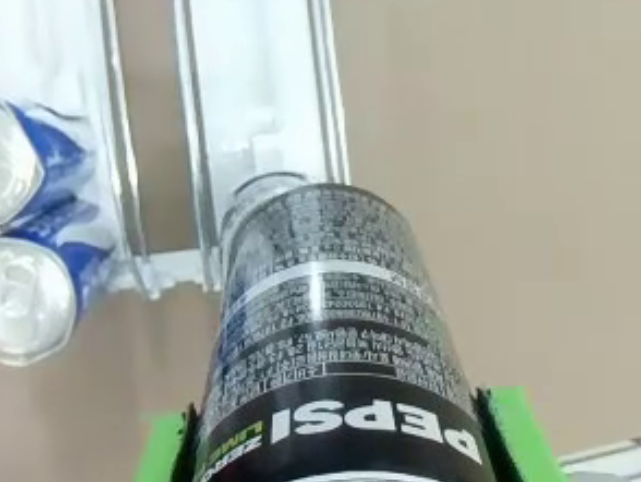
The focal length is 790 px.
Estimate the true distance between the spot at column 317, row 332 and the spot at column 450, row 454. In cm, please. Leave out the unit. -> 4
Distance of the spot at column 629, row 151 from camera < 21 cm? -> no
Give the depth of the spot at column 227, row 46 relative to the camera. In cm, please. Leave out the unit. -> 43
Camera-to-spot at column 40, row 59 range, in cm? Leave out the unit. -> 41
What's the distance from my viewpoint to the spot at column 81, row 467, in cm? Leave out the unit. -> 45
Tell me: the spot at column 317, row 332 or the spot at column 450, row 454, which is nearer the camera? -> spot at column 450, row 454
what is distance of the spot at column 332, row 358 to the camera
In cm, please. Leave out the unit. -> 13
